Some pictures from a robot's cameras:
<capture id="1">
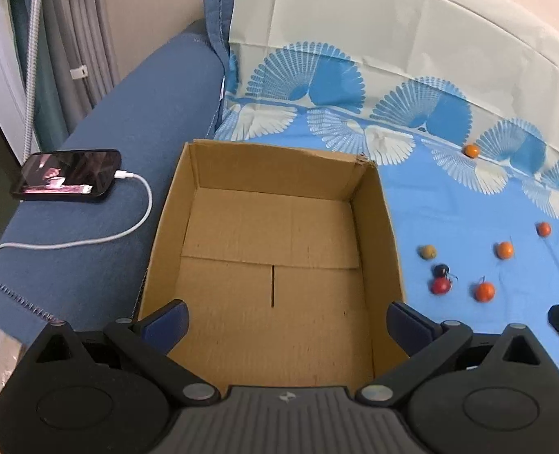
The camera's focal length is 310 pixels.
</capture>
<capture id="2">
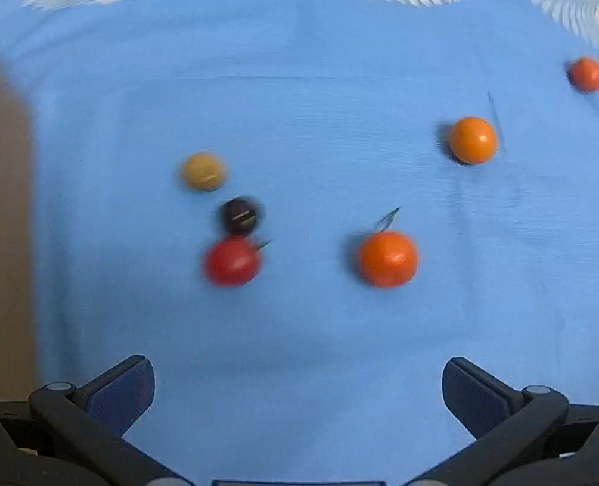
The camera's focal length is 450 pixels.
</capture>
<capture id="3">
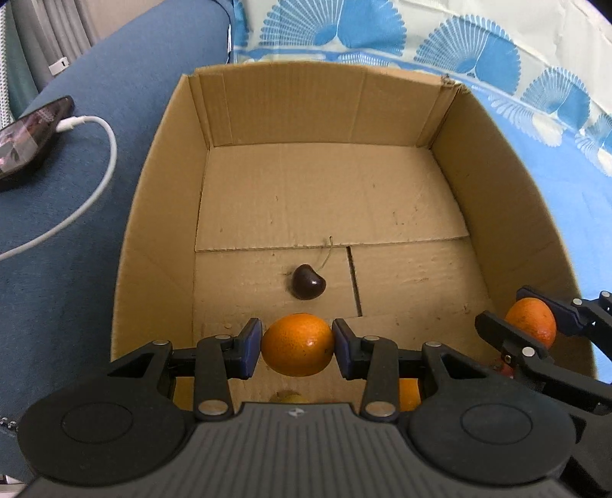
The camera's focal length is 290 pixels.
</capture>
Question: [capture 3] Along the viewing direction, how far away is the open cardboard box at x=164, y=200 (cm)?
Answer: 17.3 cm

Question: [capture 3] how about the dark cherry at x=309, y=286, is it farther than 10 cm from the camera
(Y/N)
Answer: Y

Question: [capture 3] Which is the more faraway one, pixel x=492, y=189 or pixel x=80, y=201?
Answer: Pixel x=492, y=189

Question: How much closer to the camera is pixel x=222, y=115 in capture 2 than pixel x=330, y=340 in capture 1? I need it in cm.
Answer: 6.2 cm

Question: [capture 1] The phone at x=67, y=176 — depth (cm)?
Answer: 30.3 cm

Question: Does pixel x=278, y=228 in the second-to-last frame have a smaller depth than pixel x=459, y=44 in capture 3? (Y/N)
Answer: Y

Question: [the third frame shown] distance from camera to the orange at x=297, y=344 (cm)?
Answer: 12.4 cm

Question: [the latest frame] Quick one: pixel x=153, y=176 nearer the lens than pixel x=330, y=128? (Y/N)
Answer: Y

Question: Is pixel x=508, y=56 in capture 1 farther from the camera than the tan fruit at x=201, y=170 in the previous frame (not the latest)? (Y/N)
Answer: Y

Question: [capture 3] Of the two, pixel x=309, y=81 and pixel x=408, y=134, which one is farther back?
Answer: Pixel x=408, y=134

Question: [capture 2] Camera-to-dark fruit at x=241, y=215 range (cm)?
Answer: 27.5 cm

